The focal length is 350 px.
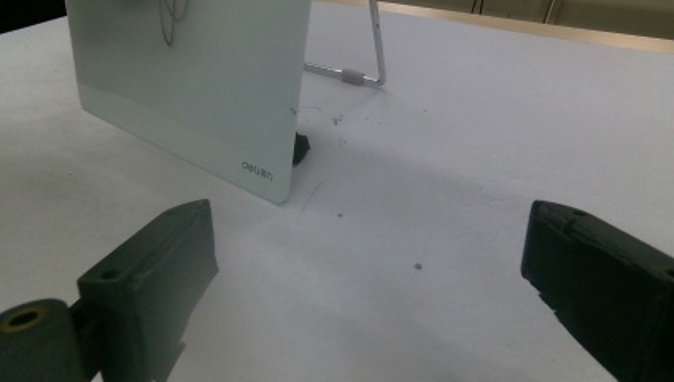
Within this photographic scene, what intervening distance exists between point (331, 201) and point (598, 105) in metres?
0.204

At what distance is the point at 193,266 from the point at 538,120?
0.235 metres

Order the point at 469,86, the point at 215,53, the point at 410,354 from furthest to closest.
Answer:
the point at 469,86
the point at 215,53
the point at 410,354

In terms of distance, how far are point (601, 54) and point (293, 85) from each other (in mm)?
292

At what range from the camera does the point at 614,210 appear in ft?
0.555

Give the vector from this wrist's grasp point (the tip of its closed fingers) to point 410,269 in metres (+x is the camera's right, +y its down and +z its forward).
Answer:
(0.023, 0.028, 0.036)

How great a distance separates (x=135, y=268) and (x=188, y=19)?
6.38 inches

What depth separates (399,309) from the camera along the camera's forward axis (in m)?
0.135

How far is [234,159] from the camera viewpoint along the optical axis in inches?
7.47

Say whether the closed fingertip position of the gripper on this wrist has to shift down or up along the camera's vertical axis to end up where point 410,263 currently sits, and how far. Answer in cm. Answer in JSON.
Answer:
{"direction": "down", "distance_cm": 2.5}

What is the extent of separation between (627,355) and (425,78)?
24.7 centimetres

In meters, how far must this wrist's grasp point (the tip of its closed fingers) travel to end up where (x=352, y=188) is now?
0.077

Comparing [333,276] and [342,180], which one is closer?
[333,276]

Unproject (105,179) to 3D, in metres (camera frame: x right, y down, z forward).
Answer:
(-0.138, -0.007, 0.205)

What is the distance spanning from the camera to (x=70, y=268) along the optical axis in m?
0.158

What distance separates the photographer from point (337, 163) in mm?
206

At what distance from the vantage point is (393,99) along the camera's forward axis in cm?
26.0

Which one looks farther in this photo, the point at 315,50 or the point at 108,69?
the point at 315,50

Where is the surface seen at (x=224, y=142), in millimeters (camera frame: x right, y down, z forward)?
(-61, -26, 190)

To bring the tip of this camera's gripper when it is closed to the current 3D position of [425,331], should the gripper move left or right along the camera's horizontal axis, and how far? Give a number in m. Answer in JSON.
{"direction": "right", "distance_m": 0.024}

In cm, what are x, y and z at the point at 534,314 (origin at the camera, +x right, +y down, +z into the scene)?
(7.6, 4.7, 13.1)

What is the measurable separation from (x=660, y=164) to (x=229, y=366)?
24.3 centimetres

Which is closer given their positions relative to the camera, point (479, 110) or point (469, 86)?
point (479, 110)

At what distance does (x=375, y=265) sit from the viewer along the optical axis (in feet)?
0.497

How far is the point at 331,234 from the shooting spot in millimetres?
165

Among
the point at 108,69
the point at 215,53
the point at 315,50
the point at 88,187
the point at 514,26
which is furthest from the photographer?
the point at 514,26

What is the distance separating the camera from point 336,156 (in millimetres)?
211
